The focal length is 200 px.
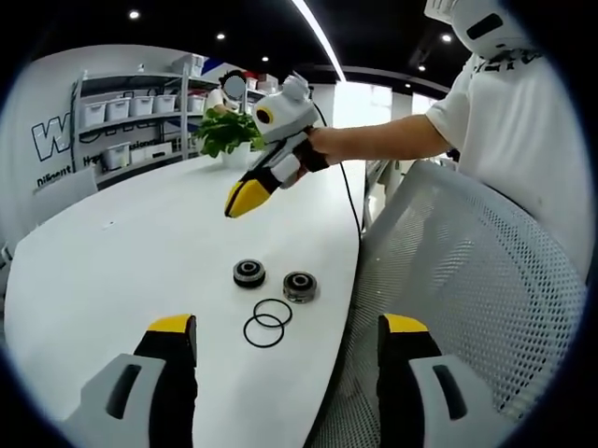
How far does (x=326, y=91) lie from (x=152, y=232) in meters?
5.89

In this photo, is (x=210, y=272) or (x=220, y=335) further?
(x=210, y=272)

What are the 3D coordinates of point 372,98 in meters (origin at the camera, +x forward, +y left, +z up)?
(4.259, -2.109, 3.495)

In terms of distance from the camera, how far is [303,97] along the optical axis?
0.21 m

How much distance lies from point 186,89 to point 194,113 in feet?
1.33

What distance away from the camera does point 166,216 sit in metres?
0.42

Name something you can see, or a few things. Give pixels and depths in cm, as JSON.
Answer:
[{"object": "potted plant", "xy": [222, 135], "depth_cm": 78.6}]

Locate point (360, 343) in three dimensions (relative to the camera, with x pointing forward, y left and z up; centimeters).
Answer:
(18.1, -7.2, -12.8)

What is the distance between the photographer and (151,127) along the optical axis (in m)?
1.99

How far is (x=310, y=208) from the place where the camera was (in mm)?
487

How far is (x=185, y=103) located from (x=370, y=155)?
8.655ft

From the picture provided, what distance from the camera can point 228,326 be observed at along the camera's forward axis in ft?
0.63

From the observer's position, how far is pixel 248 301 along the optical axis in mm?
228

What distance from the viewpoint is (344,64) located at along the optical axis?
11.282ft

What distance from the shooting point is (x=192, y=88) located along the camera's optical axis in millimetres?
2233

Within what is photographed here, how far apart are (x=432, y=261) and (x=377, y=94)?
5786mm

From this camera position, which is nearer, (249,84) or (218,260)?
(218,260)

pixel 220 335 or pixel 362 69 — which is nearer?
pixel 220 335
